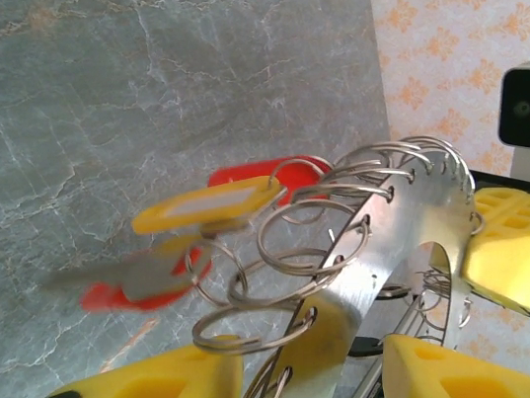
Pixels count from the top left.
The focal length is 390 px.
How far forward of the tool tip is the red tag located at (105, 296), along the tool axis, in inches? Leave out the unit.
3.6
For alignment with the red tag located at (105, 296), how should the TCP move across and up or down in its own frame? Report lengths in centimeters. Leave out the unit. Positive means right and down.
-10.8, 5.8
